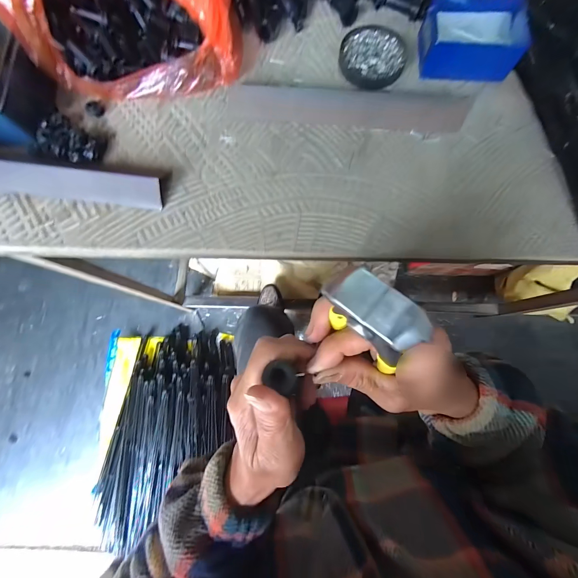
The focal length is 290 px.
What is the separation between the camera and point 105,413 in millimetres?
1034

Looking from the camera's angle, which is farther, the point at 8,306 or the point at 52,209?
the point at 8,306

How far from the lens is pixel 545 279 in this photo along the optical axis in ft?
2.959

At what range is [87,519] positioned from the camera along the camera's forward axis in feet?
3.241

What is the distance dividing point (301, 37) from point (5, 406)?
1.529 meters

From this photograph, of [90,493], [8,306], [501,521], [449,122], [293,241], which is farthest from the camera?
[8,306]

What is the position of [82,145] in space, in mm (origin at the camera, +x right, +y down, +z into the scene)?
(-241, -168, 334)

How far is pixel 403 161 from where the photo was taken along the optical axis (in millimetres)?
351

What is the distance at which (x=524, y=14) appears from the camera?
1.146 feet

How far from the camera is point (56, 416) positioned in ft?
3.512

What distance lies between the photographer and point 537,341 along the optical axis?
3.500 feet

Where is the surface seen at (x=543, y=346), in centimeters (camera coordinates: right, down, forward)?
(94.2, 21.3, 105.9)

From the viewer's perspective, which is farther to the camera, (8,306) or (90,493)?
(8,306)

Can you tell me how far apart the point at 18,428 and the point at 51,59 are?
4.298 ft

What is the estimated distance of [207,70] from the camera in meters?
0.351

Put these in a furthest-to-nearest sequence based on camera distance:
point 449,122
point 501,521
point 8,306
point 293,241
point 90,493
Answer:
point 8,306 → point 90,493 → point 449,122 → point 293,241 → point 501,521

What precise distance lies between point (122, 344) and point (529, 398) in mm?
1172

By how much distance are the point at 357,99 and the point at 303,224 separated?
0.189 meters

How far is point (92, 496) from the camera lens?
1.000 m

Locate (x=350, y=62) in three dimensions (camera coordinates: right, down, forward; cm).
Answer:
(8.1, -29.8, 37.6)

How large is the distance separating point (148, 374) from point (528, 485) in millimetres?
1066

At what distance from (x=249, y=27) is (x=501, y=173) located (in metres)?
0.382

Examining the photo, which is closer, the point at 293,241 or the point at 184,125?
the point at 293,241
